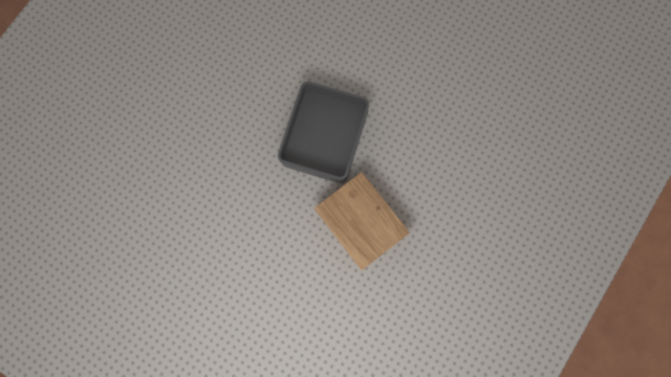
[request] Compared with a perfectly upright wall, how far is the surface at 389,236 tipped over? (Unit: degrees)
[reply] 90°.
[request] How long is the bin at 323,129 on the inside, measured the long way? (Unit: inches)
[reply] 5 inches.
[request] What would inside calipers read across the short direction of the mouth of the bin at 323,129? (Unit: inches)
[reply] 4 inches.
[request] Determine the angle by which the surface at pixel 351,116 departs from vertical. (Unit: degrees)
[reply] 90°.
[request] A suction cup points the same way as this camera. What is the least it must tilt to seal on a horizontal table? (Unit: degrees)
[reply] 9°.
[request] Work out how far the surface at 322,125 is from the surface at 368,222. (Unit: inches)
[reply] 8 inches.
